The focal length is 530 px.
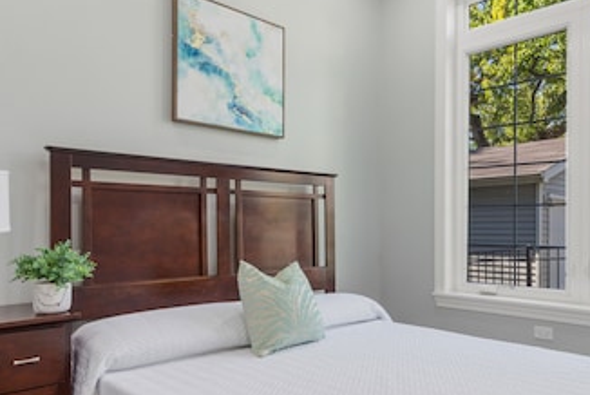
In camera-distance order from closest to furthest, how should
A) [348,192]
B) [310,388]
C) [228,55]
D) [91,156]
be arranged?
[310,388]
[91,156]
[228,55]
[348,192]

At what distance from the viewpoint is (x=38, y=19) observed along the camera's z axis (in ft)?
9.13

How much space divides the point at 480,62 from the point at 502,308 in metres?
1.77

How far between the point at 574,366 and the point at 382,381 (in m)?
0.78

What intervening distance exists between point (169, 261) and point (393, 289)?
1832 millimetres

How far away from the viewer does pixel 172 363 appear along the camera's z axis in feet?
7.43

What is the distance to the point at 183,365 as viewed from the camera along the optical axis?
7.31 ft

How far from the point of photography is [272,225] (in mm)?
3403

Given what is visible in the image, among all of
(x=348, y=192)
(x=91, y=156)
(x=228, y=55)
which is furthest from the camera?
(x=348, y=192)

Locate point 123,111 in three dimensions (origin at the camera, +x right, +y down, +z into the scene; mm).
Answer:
(-857, -437, 3000)

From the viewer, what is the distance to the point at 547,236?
319cm

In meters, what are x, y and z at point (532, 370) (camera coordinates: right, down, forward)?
(0.92, 0.67, 1.87)

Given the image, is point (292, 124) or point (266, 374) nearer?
point (266, 374)

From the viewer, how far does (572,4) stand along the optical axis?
3.08m

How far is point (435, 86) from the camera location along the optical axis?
3807mm

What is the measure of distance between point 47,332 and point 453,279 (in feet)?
8.38

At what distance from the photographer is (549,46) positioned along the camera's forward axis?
3.26 meters

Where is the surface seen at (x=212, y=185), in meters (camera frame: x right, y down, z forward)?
(-0.44, -0.06, 3.17)

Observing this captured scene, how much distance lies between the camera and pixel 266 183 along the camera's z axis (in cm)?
349

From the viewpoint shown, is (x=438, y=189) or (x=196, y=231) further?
(x=438, y=189)

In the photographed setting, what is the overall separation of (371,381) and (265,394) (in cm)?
38

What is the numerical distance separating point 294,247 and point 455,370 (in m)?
1.70

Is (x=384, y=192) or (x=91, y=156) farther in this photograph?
(x=384, y=192)
